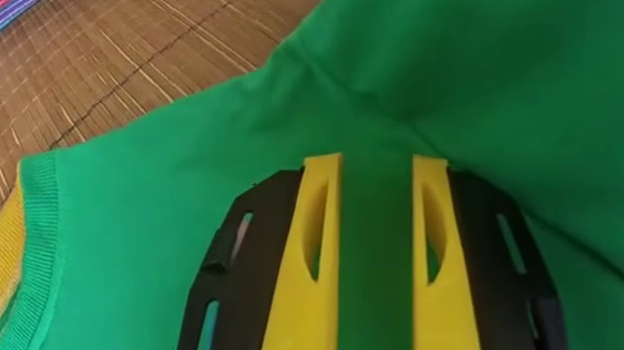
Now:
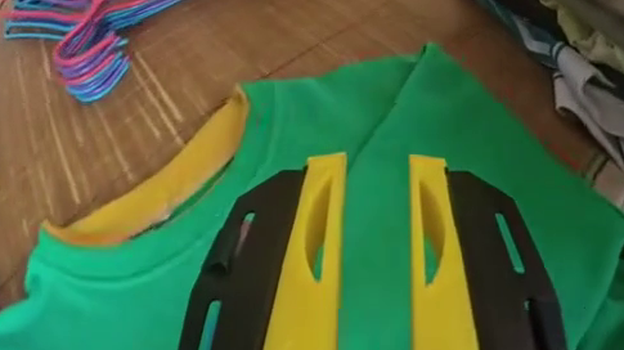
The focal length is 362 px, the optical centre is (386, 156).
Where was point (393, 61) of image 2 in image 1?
[226, 88]
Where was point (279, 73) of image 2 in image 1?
[84, 125]
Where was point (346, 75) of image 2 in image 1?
[158, 121]
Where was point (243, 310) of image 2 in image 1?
on the gripper
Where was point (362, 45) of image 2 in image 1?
[192, 64]
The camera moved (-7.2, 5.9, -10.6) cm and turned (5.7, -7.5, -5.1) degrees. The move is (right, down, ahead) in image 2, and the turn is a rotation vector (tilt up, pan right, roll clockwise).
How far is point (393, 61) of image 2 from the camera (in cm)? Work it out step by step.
In image 1: (226, 88)
Lens distortion: too large to triangulate
Estimated depth ≈ 32.4 cm
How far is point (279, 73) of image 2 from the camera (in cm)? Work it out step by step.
In image 1: (84, 125)
Lens distortion: too large to triangulate
Estimated depth ≈ 32.1 cm
